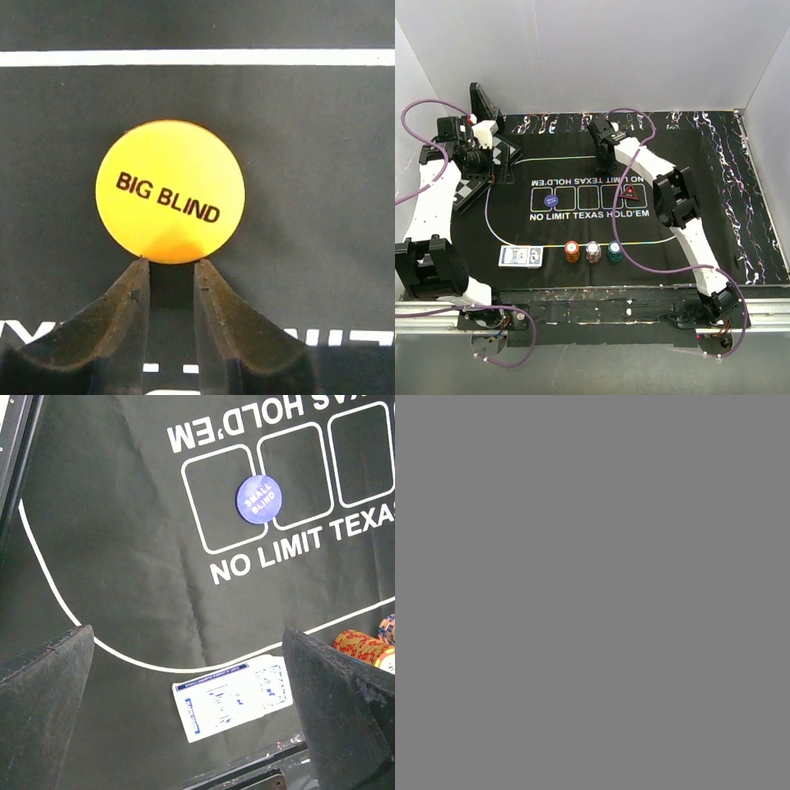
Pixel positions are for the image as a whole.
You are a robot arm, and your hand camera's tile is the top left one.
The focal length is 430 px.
Q1. What distance separates the yellow disc marked BIG BLIND near (170,191) from the camera? No need to be exact. Tell me briefly.
A1. From the lens, the yellow disc marked BIG BLIND near (170,191) is about 5 inches away.

